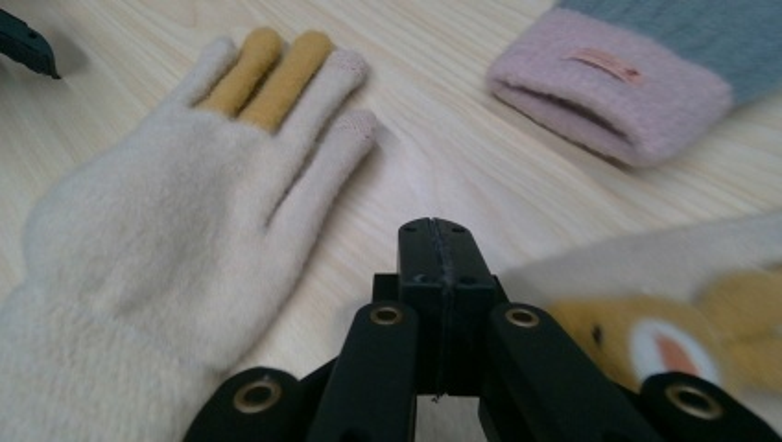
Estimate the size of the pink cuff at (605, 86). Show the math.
Physical size ≈ 7.8 cm
Endpoints: (518, 40), (698, 136)
Size in pixels = √((698 − 518)² + (136 − 40)²) = 204 px
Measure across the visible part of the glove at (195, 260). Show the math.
Physical size ≈ 8.3 cm
Endpoints: (78, 169), (271, 318)
Size in pixels = √((271 − 78)² + (318 − 169)²) = 244 px
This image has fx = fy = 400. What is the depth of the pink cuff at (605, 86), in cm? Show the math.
Depth = focal length × physical size / size in pixels = 400 × 7.8 / 204 = 15.3 cm
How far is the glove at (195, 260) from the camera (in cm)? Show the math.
Depth = focal length × physical size / size in pixels = 400 × 8.3 / 244 = 13.6 cm
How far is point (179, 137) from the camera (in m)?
0.150
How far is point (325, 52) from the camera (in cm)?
18.7
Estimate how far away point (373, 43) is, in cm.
19.9
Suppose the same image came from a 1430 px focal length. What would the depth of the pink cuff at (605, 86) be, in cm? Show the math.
Depth = focal length × physical size / size in pixels = 1430 × 7.8 / 204 = 54.7 cm
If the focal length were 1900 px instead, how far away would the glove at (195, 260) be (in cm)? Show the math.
Depth = focal length × physical size / size in pixels = 1900 × 8.3 / 244 = 64.6 cm
